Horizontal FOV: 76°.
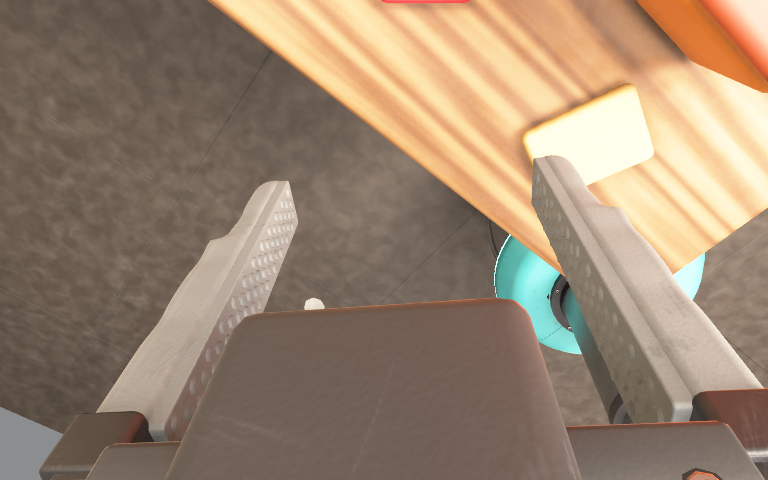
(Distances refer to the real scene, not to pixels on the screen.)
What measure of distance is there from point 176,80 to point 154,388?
114.1 centimetres

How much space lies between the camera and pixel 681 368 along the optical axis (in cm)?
7.9

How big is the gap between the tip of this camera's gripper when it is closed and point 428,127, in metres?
0.200

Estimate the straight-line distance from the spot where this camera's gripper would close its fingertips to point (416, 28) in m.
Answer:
0.196

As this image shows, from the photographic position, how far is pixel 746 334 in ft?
4.583

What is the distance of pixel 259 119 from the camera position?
112.1 centimetres

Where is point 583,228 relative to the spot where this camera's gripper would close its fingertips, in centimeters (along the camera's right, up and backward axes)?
(3.9, -1.4, 4.9)

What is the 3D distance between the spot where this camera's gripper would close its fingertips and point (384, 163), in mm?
1012

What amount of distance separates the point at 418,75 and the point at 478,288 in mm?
1069

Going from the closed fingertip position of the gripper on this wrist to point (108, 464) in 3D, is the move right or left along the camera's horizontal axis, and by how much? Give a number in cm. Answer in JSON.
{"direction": "left", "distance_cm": 4.5}

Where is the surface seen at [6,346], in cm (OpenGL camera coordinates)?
(-118.6, -33.5, -154.2)

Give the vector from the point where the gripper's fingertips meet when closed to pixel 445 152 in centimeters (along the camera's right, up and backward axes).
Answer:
(3.7, 4.8, -19.7)

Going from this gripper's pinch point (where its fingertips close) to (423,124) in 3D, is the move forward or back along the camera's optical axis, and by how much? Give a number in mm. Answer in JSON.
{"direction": "forward", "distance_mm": 186}

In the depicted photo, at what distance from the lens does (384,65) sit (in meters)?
0.333

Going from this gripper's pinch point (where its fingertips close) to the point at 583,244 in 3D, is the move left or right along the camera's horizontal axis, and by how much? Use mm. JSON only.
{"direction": "right", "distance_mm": 37}

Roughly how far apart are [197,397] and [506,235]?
0.921 m

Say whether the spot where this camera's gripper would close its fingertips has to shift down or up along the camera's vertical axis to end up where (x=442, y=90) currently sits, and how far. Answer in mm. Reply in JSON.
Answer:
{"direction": "up", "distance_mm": 87}

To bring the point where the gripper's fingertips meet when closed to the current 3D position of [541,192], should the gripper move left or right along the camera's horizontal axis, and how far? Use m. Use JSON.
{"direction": "right", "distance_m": 0.039}

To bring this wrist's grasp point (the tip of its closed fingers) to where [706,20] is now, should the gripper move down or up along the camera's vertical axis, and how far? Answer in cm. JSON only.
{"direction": "up", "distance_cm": 8.8}

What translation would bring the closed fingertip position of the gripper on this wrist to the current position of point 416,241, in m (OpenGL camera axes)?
(0.076, -0.021, -1.110)
